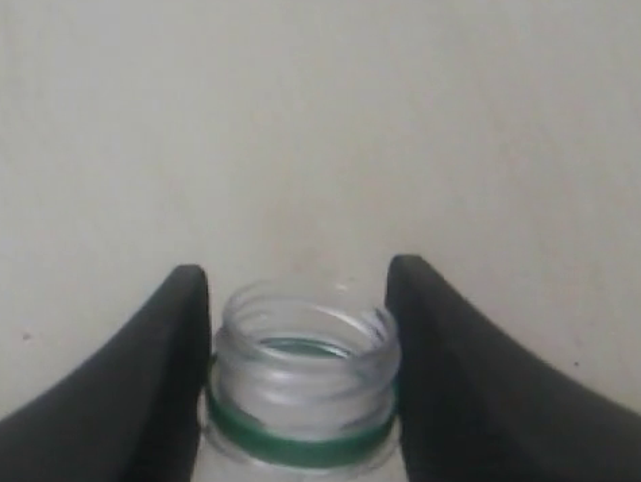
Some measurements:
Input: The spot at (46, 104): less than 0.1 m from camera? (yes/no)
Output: no
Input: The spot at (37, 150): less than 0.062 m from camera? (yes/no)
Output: no
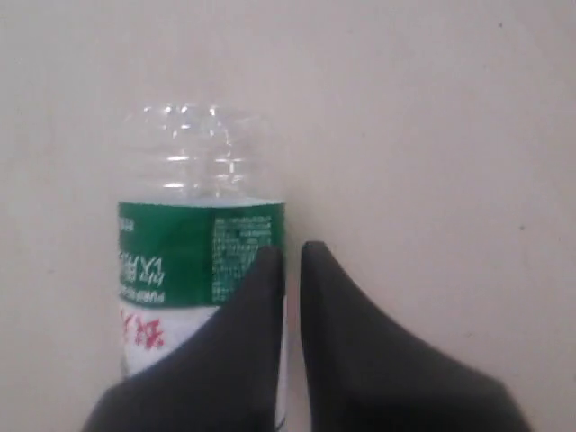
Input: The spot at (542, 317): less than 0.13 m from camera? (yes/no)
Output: no
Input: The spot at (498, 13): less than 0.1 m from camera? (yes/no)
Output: no
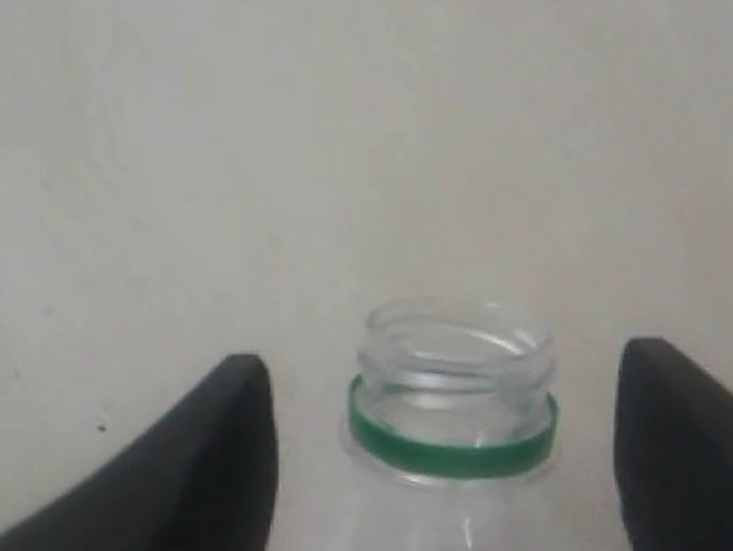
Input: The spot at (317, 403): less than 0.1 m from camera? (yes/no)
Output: no
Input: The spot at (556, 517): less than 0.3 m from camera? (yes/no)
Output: yes
